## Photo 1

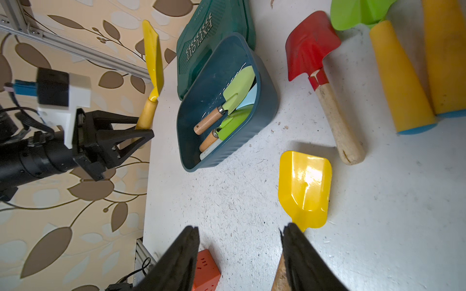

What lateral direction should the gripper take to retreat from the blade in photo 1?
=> left
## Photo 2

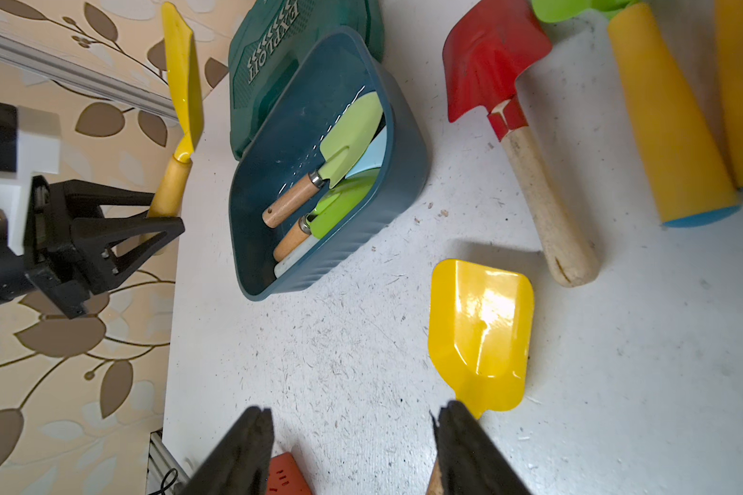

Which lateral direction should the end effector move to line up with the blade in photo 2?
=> right
